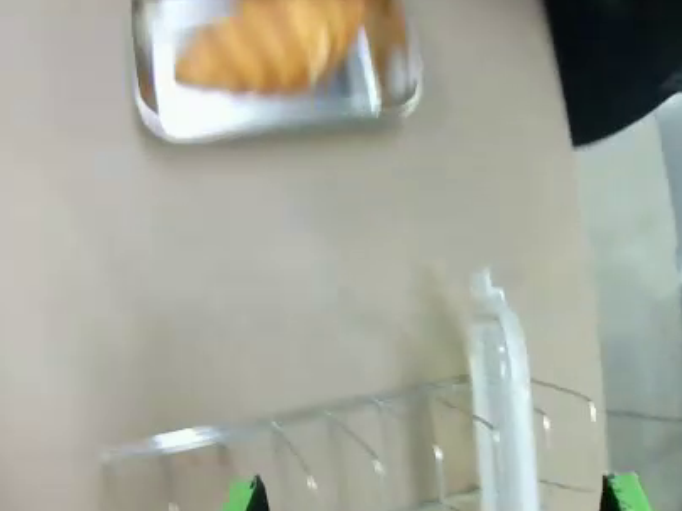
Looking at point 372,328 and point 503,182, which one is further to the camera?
point 503,182

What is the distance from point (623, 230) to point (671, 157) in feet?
1.156

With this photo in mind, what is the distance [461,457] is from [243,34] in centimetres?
33.8

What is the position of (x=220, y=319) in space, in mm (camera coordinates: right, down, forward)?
(-79, 41, 394)

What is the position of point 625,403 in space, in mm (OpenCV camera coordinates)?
(794, 411, 1550)

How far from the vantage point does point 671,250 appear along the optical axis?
1.663m

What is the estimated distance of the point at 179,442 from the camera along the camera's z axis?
37.7 cm

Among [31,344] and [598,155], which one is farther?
[598,155]

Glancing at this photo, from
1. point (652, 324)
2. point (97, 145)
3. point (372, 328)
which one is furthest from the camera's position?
point (652, 324)

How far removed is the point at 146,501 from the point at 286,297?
16.6cm

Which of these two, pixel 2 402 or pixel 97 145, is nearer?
pixel 2 402

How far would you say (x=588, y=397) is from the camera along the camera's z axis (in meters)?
0.471

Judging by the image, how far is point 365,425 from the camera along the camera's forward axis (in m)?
0.414

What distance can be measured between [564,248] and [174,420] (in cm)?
32.8

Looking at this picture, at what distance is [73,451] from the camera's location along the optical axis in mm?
356

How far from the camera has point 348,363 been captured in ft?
1.363

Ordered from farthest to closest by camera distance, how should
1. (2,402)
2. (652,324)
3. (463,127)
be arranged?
(652,324) → (463,127) → (2,402)

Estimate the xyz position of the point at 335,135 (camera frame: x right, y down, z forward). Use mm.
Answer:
(-5, -86, 432)

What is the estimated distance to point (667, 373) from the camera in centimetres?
161.1

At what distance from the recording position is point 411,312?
43.3cm

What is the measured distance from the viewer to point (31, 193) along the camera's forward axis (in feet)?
1.205

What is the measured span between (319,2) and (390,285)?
205 millimetres

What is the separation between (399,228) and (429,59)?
0.140 m
